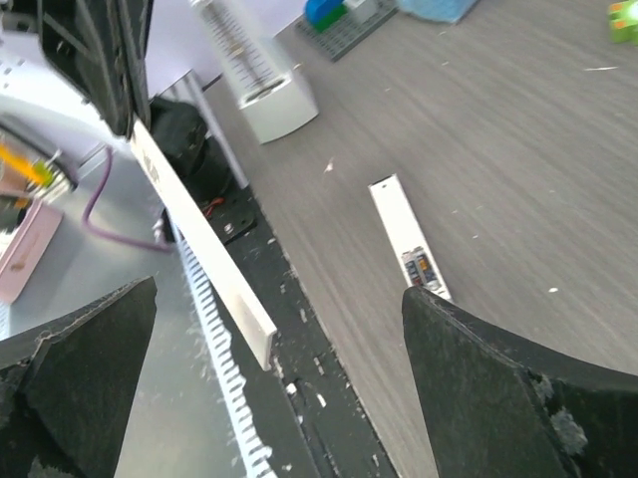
- Check if pixel (305, 447) is closer to camera than pixel (239, 350).
- yep
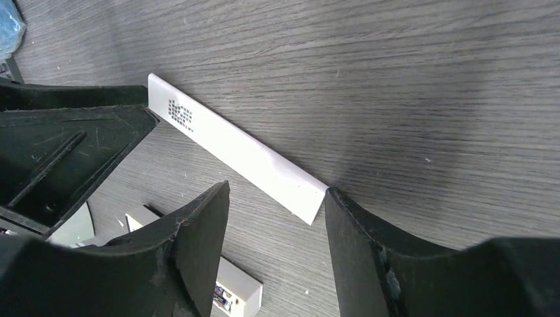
- Check if pixel (482, 61) is closer to camera than pixel (27, 57).
- yep
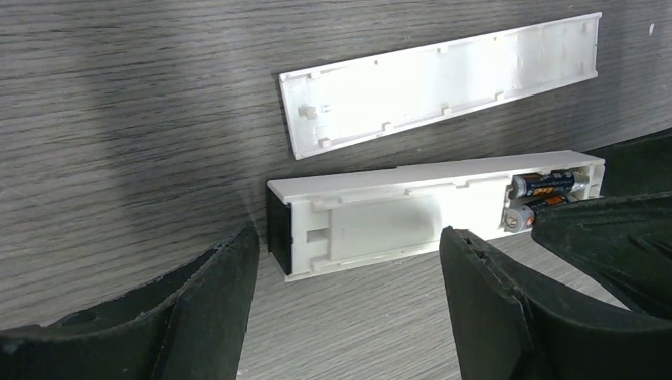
- Check if pixel (537, 170) is closer to camera than pixel (94, 253).
- nope
